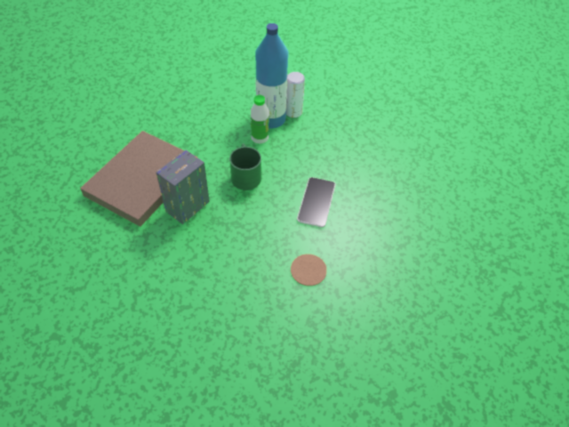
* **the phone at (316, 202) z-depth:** 5 feet
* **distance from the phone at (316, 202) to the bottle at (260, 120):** 1 foot
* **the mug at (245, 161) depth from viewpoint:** 5 feet
